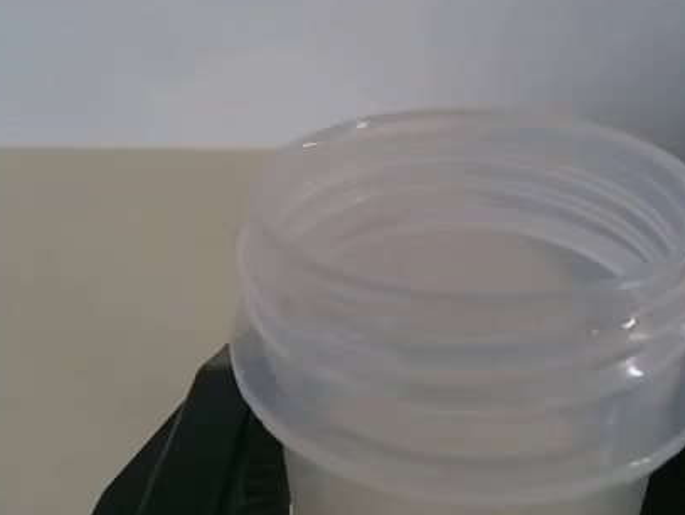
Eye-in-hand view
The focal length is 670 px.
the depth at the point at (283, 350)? 63 millimetres
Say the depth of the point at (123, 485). 62 millimetres
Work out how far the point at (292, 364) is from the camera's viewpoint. 63 millimetres
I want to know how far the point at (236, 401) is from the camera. 68 millimetres
